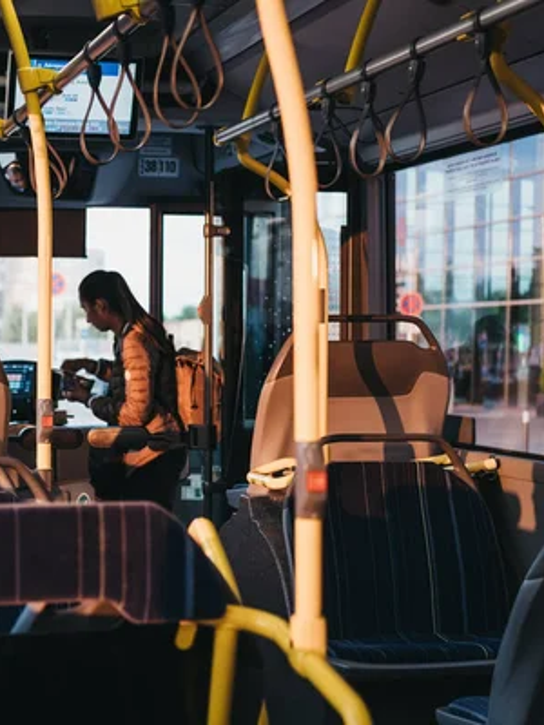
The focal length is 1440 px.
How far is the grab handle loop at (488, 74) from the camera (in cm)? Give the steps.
Edge pixels: (485, 28), (485, 146)
Real size ≈ 29.9 cm
Apparent size = 146 - 28 = 118 px
Distance = focal length · real size / apparent size = 1440 · 29.9 / 118 = 364.9 cm
